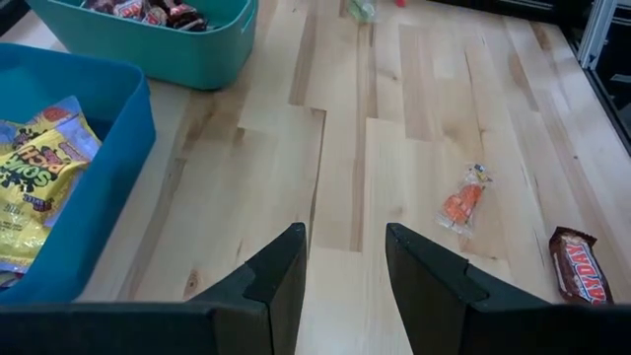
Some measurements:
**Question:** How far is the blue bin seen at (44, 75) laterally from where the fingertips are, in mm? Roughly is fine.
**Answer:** 240 mm to the left

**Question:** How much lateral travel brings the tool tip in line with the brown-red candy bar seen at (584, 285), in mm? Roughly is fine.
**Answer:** 200 mm to the right

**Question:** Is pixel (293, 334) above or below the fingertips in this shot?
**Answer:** below

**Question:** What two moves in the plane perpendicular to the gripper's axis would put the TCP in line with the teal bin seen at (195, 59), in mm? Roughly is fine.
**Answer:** 123 mm to the left, 60 mm up

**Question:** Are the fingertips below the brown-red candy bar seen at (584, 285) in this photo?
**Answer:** no

